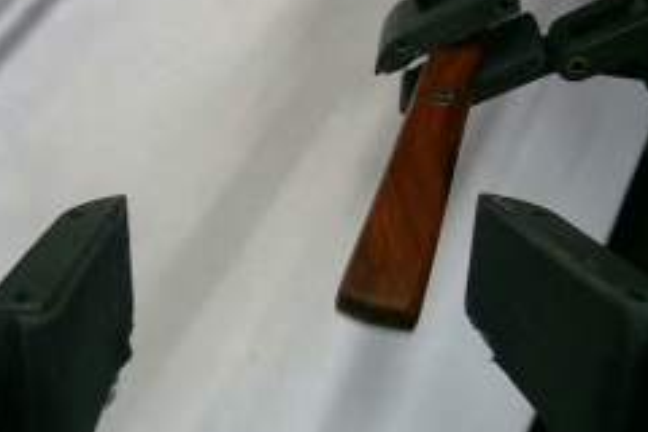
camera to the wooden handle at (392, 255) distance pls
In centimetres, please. 12.0 cm
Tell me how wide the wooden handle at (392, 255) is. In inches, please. 0.6 in
